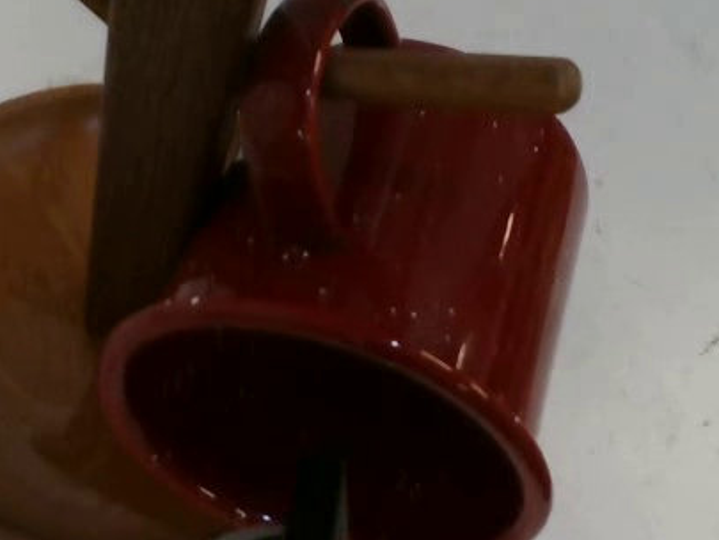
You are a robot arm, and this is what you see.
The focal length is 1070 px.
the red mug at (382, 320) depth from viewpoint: 199mm
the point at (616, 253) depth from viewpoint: 381mm
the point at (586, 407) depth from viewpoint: 347mm
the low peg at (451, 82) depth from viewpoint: 194mm
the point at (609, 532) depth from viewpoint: 328mm
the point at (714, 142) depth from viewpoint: 418mm
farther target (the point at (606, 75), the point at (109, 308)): the point at (606, 75)
